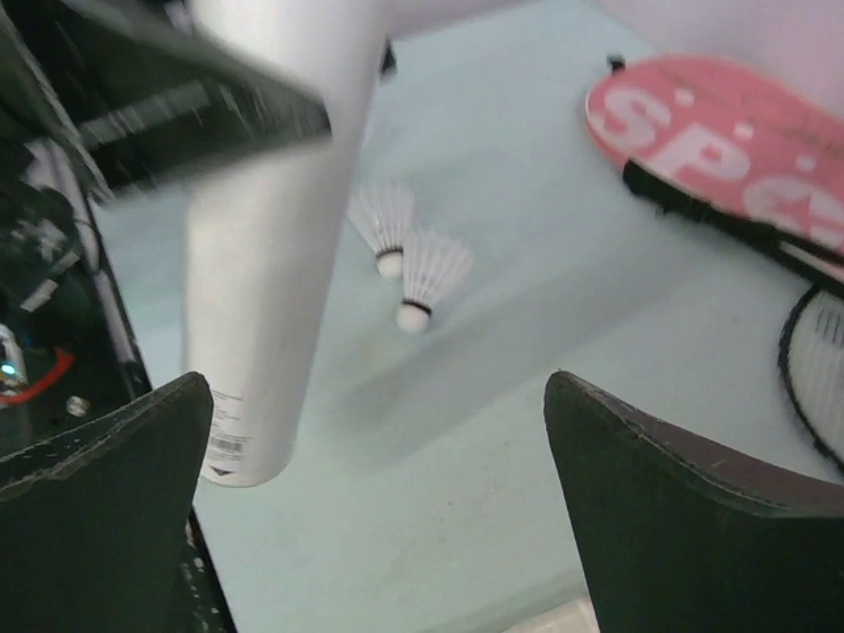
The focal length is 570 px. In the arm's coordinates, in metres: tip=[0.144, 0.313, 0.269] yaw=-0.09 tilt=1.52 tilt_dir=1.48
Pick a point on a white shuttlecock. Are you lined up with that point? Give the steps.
White shuttlecock: at (439, 257)
Going straight down, the gripper lands at: (389, 591)
Gap right in the image ≈ 0.046 m
Gap up in the image ≈ 0.247 m
Image right, in the arm's axes = (cos(yaw), sin(yaw)) = (cos(-0.09), sin(-0.09)) = (0.996, -0.090)
Image up, in the arm's axes = (-sin(yaw), cos(yaw)) = (0.090, 0.996)
Move = gap right × image right + gap up × image up = 0.046 × (0.996, -0.090) + 0.247 × (0.090, 0.996) = (0.068, 0.242) m
New position = tip + move = (0.144, 0.313) + (0.068, 0.242) = (0.212, 0.555) m
Distance to move = √(0.068² + 0.242²) = 0.251 m
Lined up (within 0.02 m)? 0.251 ≥ 0.02, so no
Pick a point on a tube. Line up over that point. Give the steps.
Tube: at (265, 214)
Going straight down, the gripper lands at: (389, 591)
Gap right in the image ≈ -0.040 m
Gap up in the image ≈ 0.079 m
Image right, in the arm's axes = (cos(yaw), sin(yaw)) = (cos(-0.09), sin(-0.09)) = (0.996, -0.090)
Image up, in the arm's axes = (-sin(yaw), cos(yaw)) = (0.090, 0.996)
Move = gap right × image right + gap up × image up = -0.040 × (0.996, -0.090) + 0.079 × (0.090, 0.996) = (-0.033, 0.082) m
New position = tip + move = (0.144, 0.313) + (-0.033, 0.082) = (0.111, 0.395) m
Distance to move = √((-0.033)² + 0.082²) = 0.088 m
Lined up before the move (within 0.02 m)? 0.088 ≥ 0.02, so no
